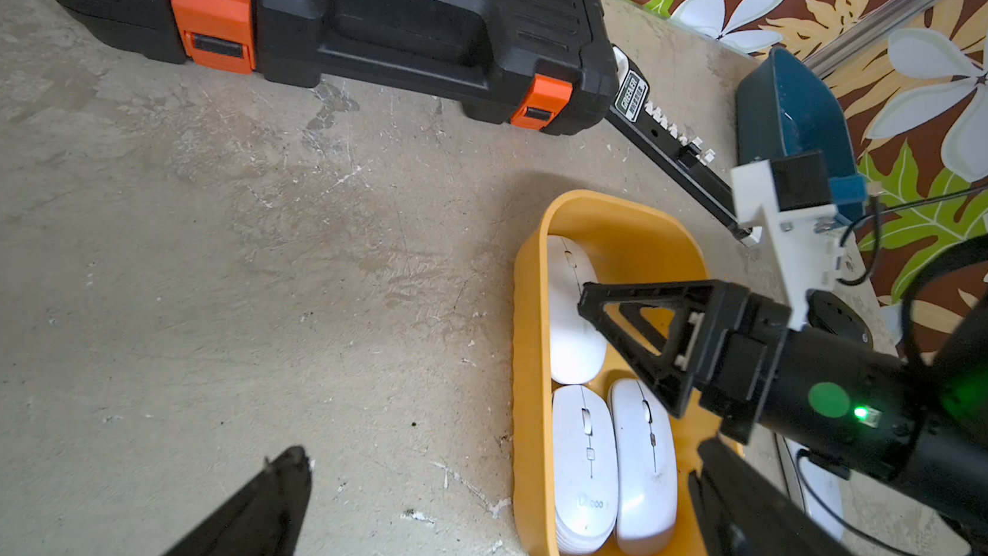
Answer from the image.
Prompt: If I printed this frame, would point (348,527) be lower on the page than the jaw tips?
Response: Yes.

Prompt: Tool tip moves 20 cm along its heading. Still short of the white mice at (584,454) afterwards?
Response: no

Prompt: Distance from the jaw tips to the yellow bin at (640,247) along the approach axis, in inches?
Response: The yellow bin at (640,247): 10.0 in.

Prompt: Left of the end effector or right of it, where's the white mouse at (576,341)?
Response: Right for the white mouse at (576,341).

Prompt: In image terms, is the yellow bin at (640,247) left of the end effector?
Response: no

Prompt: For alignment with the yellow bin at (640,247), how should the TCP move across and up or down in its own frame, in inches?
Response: Go 4.5 in right and 3.0 in down.

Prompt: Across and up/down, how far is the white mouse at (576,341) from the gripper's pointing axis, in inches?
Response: You'd move 1.9 in right and 4.1 in down.

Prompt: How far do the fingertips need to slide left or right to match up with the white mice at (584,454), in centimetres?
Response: From here, 4.8 cm right.

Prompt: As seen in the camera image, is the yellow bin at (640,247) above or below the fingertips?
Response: In the camera image, the yellow bin at (640,247) is above the fingertips.

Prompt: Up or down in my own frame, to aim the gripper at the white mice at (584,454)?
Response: Move the gripper down.

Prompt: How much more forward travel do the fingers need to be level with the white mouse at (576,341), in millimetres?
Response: I'd say 166 mm.

